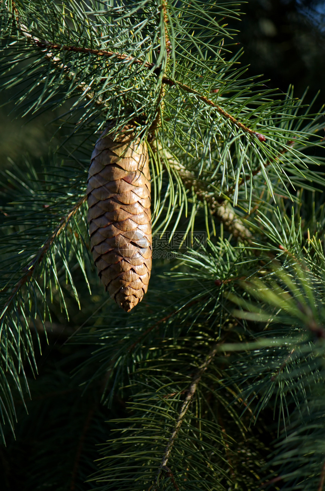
Along the camera's viewing axis, the hanging pine cone seen at (121, 216) is 0.295m out.
The depth of the surface at (123, 270) is 0.294m.
The range from the camera to the surface at (123, 167) is 0.298m.
